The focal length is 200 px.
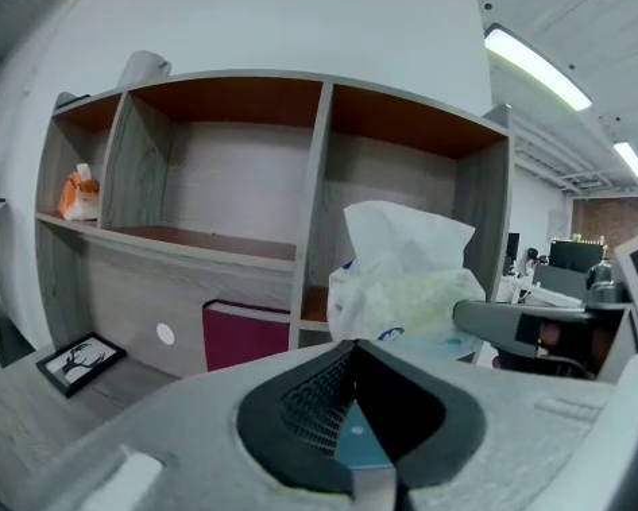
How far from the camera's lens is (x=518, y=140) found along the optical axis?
1.838 metres

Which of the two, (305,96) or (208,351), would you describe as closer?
(305,96)

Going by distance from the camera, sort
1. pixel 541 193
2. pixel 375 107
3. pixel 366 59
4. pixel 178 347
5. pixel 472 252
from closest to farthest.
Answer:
pixel 375 107 → pixel 472 252 → pixel 366 59 → pixel 178 347 → pixel 541 193

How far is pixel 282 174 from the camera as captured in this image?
32.8 cm

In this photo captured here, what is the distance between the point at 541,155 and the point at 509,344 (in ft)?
13.354

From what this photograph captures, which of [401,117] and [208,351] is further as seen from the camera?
[208,351]

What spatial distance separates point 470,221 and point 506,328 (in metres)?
0.234

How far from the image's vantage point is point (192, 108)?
10.56 inches

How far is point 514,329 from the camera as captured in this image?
8.9 cm

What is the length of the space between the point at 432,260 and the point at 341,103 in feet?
0.725

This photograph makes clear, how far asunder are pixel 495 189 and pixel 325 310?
0.287 metres

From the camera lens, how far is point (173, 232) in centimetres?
29.8

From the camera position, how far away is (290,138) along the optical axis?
0.318 metres

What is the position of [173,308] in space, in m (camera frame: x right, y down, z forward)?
(-0.296, 0.107, 0.379)

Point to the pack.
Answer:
(402, 283)

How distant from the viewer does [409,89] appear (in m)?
0.286

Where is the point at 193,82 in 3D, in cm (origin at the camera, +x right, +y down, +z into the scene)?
(-17.2, -21.3, 19.7)

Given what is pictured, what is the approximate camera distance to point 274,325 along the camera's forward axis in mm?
322
